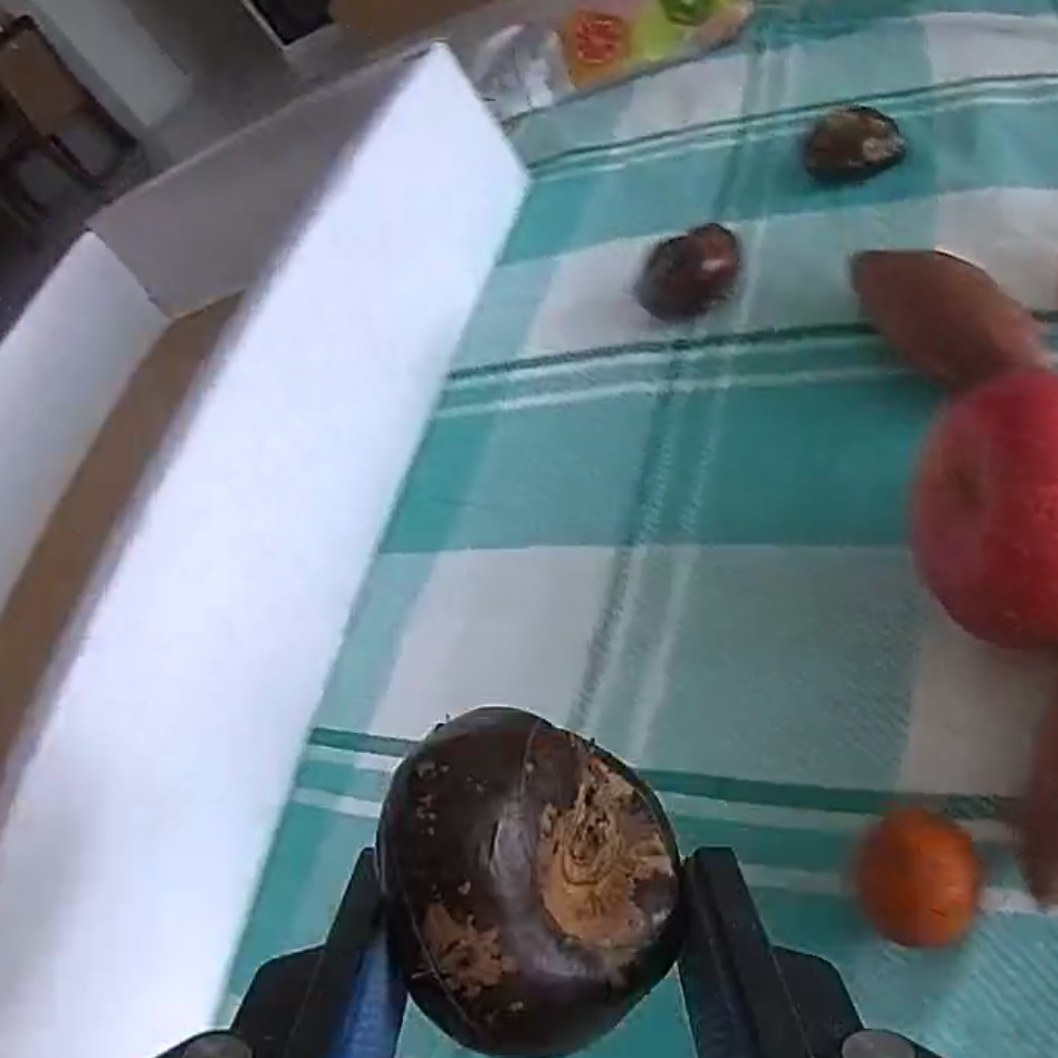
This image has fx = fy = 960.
Prompt: Suppose a coordinate system puts the dark fruit near (530, 883) at a higher x than the apple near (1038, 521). Toward which image side, right or left, does x increase?
[A] left
[B] right
Response: [A]

Prompt: Suppose the apple gets bumped leftward in the photo. Does that move it toward the centre?
[A] yes
[B] no
Response: [A]

Prompt: Under the convention that brightness falls off with distance from the lens in a depth image, which object shows up more dimly, the dark fruit near (530, 883) or the apple?
[A] the dark fruit
[B] the apple
Response: [B]

Prompt: A robot reported the apple as the less distant object compared with the dark fruit near (530, 883). Was that report accurate?
[A] no
[B] yes
Response: [A]

